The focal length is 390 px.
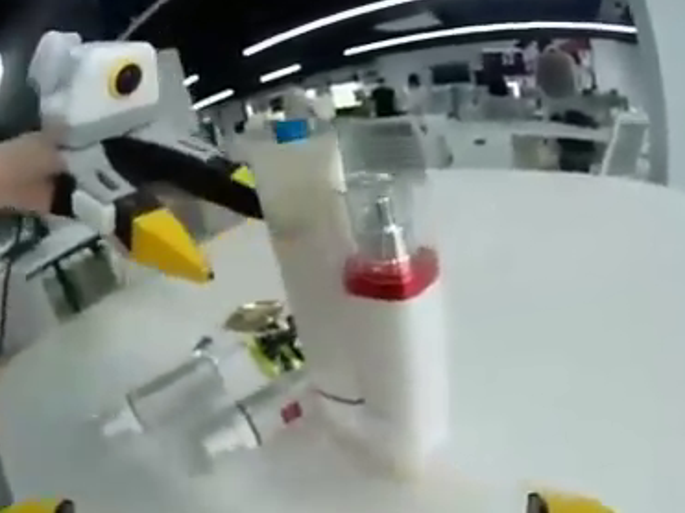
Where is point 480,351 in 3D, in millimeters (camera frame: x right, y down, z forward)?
(118, 76, 310)

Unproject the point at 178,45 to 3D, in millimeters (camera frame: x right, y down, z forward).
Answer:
(-1978, -2858, 4250)

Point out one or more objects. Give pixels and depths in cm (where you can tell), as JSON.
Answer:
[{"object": "taller white bottle", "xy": [303, 218], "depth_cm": 19.6}, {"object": "white pump bottle", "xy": [399, 357], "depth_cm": 17.2}, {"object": "white table", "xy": [676, 347]}]

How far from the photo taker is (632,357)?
10.14 inches

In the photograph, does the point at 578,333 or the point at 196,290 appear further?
the point at 196,290

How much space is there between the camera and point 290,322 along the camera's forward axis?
0.406 m

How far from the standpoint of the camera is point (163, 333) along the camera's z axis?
17.94 inches

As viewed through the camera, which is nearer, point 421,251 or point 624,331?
point 421,251

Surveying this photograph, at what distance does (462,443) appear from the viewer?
0.222 m

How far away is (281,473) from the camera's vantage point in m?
0.223

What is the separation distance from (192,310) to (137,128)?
1.024 ft

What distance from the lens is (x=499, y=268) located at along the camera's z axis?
453mm

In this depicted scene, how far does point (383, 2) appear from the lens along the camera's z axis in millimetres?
4265

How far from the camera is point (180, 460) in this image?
0.243 metres

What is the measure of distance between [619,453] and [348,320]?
196 millimetres

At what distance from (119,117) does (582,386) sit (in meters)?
0.377

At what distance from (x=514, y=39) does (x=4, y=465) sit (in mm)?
5396

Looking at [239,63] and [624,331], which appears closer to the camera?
[624,331]
